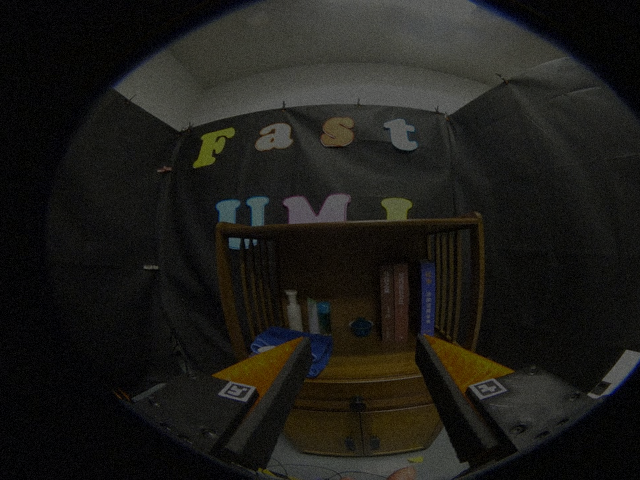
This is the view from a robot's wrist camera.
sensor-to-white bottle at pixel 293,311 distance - 630 millimeters
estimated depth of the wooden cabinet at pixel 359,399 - 355 millimeters
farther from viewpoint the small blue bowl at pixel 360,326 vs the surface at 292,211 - the surface at 292,211
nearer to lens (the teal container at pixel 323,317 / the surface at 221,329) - the teal container at pixel 323,317
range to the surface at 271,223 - 1157 millimeters
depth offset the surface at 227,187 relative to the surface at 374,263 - 452 millimeters
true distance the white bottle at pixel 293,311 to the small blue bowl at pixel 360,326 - 212 millimeters
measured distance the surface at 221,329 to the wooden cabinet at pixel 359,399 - 1043 millimeters
